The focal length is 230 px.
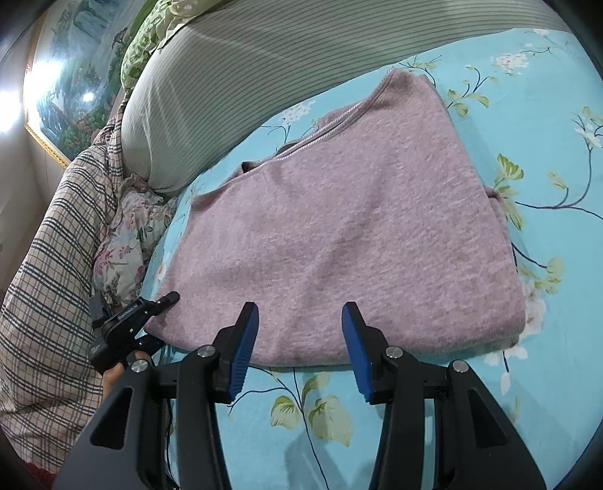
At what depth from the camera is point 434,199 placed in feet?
0.430

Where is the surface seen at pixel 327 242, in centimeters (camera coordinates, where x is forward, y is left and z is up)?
(18.0, -2.1, 0.2)

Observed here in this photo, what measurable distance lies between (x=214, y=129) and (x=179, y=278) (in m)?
0.363

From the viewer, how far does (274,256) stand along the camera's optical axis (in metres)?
0.214

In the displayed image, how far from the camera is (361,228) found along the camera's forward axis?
167 millimetres

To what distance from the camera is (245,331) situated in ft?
0.305

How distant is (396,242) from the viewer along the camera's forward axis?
0.142 metres

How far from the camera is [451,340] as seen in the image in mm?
85

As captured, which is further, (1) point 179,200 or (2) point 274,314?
(1) point 179,200

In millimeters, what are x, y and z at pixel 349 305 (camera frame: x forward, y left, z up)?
(115, -25, -31)

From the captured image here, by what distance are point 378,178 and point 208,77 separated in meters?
0.444

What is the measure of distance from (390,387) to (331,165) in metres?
0.223

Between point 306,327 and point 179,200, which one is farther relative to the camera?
point 179,200

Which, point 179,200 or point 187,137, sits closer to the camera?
point 187,137

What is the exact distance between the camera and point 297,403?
0.131 metres

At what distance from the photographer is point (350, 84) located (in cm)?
32.6

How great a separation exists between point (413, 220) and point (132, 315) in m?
0.311

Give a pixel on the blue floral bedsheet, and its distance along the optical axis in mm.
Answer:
(361,433), 92 mm
